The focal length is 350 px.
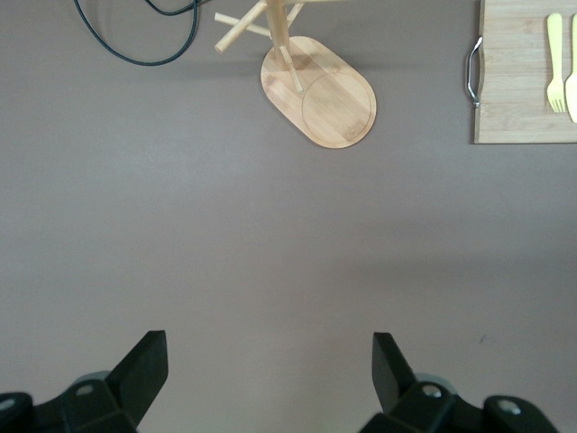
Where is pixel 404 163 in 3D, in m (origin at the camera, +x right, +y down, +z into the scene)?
(0.200, -0.101, 0.619)

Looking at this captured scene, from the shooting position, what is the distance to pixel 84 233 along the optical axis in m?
0.65

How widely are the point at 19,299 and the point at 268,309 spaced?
48.0 cm

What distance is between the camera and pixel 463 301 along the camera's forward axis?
0.64 metres

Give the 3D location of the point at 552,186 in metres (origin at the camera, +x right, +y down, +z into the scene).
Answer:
(0.463, -0.061, 0.615)

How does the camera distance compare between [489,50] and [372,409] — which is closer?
[489,50]

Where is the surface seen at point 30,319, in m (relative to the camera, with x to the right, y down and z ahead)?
(-0.505, 0.192, 0.669)

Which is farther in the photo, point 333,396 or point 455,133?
point 333,396

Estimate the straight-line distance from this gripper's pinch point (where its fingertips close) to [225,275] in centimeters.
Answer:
50.0

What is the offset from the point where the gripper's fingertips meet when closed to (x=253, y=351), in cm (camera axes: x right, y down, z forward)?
(-6.1, 18.7, 49.9)

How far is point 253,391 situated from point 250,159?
0.44 meters

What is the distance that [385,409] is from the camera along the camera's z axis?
13.5cm

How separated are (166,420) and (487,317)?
0.65m

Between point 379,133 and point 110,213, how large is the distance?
0.51m

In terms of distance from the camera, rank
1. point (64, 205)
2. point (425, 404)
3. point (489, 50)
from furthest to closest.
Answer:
point (64, 205), point (489, 50), point (425, 404)

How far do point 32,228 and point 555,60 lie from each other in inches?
38.00

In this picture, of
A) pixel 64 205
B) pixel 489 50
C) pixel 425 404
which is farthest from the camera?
pixel 64 205

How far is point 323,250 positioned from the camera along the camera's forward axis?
64.0 centimetres

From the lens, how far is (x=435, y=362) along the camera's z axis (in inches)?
25.77

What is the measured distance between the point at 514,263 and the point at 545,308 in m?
0.10

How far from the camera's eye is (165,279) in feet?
2.15

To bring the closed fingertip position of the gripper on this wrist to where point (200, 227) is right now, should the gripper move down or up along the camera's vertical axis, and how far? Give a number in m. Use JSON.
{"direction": "up", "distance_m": 0.049}

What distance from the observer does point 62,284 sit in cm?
66.1

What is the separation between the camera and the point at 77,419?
0.302 feet

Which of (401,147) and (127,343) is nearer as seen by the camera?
(401,147)

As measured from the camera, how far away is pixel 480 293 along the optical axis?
0.64 metres

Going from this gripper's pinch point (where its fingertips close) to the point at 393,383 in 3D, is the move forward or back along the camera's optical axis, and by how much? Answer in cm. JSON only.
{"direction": "back", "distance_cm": 4.8}
